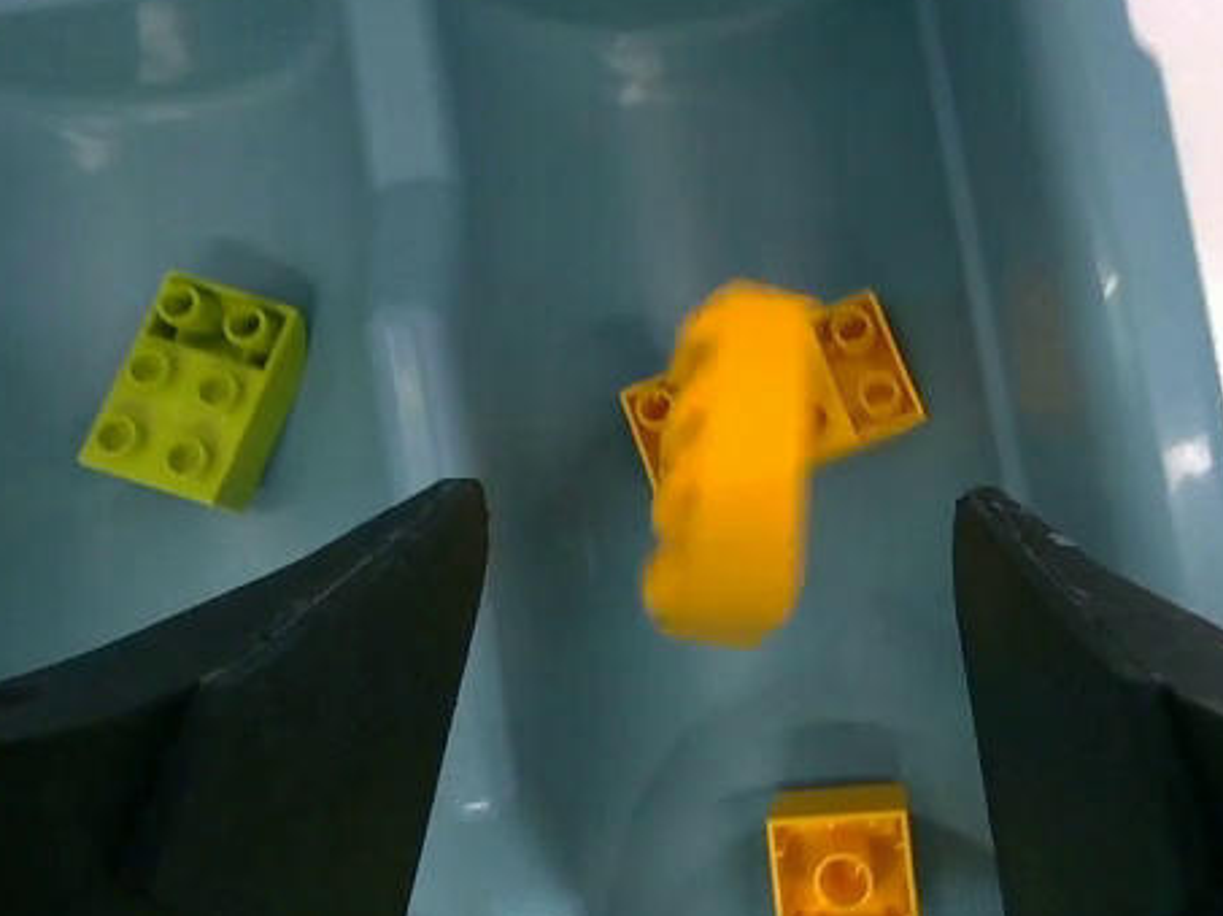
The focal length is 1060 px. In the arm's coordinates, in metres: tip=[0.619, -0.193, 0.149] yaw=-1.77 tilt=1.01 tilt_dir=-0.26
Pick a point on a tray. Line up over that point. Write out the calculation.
Tray: pixel (1116, 131)
Where the gripper would land: (688, 511)
Gap right in the picture ≈ 0.070 m
Gap up in the picture ≈ 0.064 m
Picture right, in the arm's axes = (cos(yaw), sin(yaw)) = (cos(-1.77), sin(-1.77)) = (-0.198, -0.980)
Picture up, in the arm's axes = (-sin(yaw), cos(yaw)) = (0.980, -0.198)
Move = gap right * picture right + gap up * picture up = 0.070 * (-0.198, -0.980) + 0.064 * (0.980, -0.198) = (0.049, -0.081) m
Target = tip + move = (0.619, -0.193) + (0.049, -0.081) = (0.668, -0.274) m
Distance to move = sqrt(0.049^2 + (-0.081)^2) = 0.095 m
Already lined up (within 0.02 m)? 0.095 >= 0.02, so no
